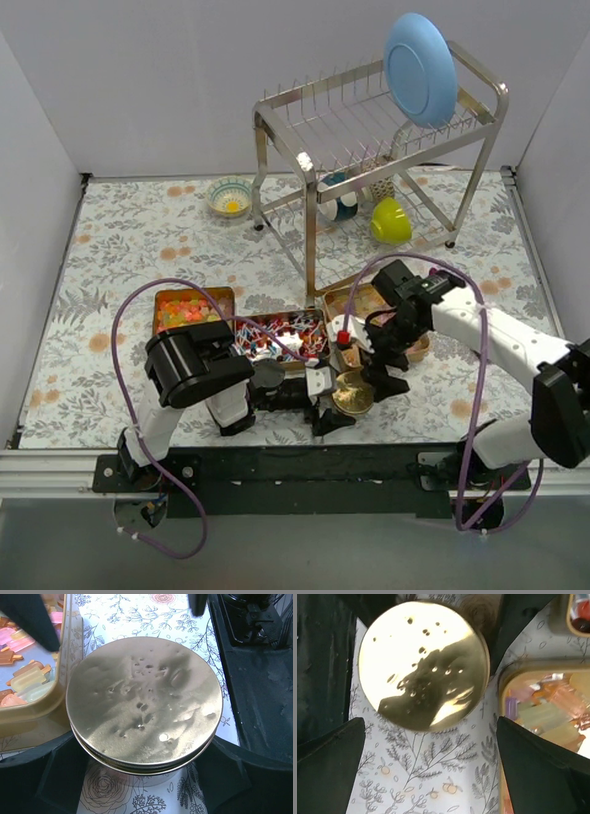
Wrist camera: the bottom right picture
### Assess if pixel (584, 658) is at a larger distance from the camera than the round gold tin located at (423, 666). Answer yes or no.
Yes

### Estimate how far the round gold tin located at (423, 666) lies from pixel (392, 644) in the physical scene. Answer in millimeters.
23

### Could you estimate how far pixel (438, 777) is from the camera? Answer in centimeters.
24.8

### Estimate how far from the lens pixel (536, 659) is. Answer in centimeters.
20.2

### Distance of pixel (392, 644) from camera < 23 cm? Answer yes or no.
Yes

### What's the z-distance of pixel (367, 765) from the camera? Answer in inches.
10.2

